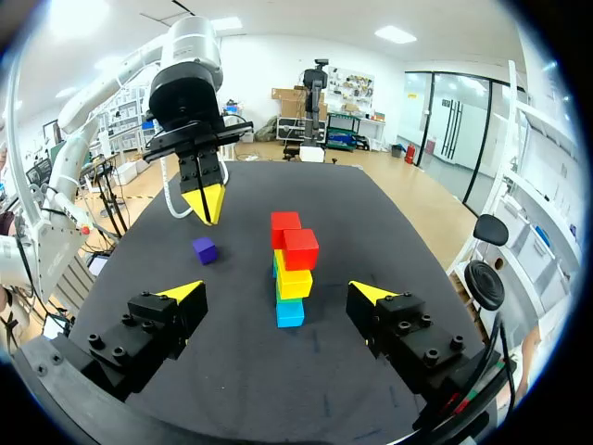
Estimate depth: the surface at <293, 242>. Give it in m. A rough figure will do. Around 0.2 meters
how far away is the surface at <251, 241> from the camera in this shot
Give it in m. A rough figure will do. Around 0.4 meters
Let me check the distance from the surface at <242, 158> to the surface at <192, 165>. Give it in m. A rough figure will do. Around 3.0 meters
